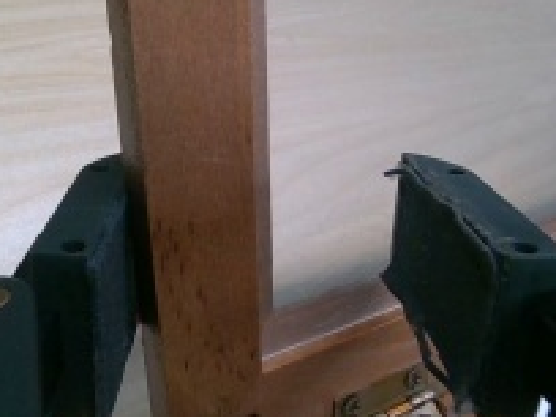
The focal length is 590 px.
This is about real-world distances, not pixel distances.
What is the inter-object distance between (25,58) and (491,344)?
6.97 inches

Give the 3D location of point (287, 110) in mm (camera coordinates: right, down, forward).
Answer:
(3, -38, 228)

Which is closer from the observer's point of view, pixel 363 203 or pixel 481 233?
pixel 481 233

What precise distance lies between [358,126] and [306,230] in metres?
0.059

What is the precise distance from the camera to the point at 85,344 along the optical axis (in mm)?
72

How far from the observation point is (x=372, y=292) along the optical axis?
4.51 inches

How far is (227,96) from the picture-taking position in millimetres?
78

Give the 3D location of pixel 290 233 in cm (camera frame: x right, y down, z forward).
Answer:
(0.4, 0.8, 19.5)

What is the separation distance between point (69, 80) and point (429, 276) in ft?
0.494

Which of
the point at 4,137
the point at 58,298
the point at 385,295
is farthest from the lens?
the point at 4,137

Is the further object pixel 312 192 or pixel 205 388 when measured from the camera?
pixel 312 192

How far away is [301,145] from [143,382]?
4.19 inches

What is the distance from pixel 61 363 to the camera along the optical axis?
0.072 metres

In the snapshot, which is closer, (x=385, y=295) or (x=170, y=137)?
(x=170, y=137)

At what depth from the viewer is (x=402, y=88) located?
25.3cm

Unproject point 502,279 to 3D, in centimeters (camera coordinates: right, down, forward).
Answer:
(2.8, 0.9, 7.7)

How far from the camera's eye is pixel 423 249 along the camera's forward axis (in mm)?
97

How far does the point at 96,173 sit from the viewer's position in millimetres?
91

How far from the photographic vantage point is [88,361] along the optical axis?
0.072 metres

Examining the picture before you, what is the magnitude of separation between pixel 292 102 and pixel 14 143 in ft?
0.347

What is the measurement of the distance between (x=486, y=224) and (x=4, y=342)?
0.062 metres

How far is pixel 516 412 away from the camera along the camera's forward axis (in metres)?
0.084

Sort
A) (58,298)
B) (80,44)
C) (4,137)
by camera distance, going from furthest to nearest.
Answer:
(80,44) > (4,137) > (58,298)
